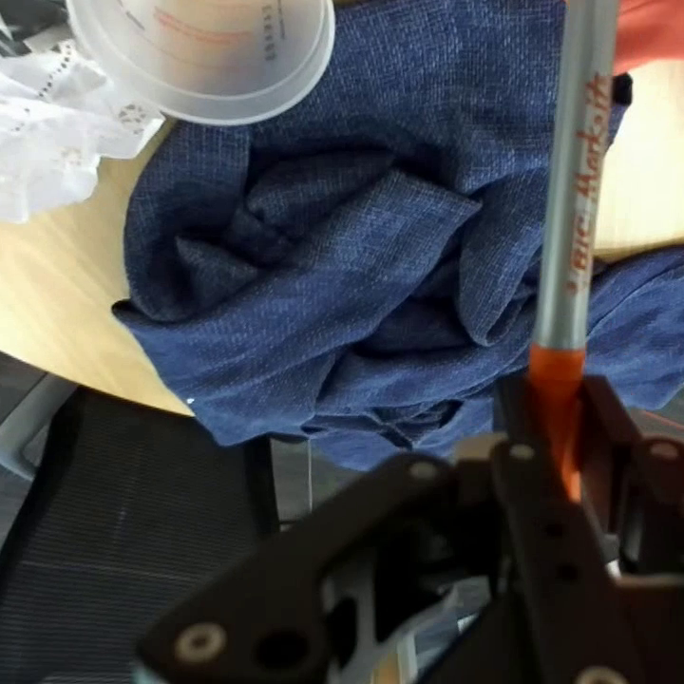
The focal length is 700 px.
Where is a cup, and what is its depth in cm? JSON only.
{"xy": [210, 56], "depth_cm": 29.6}
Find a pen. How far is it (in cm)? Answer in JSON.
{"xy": [574, 200], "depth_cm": 14.3}
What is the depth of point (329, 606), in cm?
9.4
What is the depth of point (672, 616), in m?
0.09
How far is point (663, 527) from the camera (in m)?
0.11
